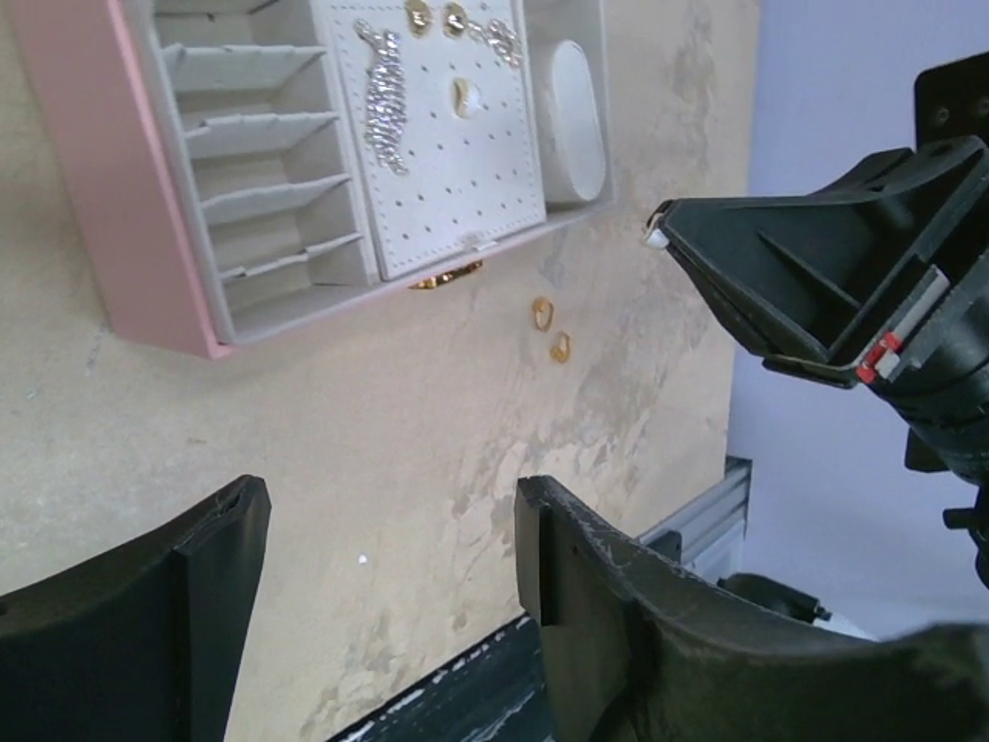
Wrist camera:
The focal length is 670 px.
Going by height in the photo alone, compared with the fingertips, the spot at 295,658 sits lower.
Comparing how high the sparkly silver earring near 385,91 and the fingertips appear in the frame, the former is higher.
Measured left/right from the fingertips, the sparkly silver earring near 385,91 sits 0.4 inches to the left.
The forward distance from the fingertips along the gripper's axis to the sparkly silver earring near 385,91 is 5.8 inches.
